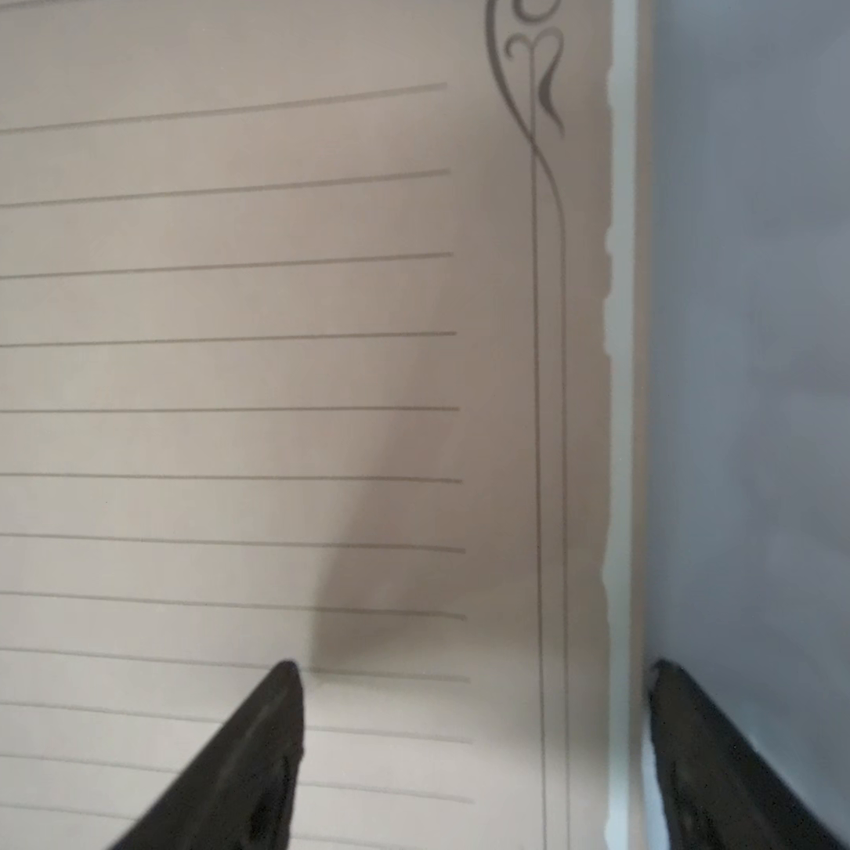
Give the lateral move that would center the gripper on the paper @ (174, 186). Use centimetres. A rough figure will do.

5 centimetres left

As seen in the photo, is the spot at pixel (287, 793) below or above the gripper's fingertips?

below

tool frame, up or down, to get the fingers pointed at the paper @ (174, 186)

up

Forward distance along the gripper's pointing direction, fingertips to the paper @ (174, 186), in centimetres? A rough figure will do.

approximately 3 centimetres

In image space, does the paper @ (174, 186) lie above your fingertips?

yes

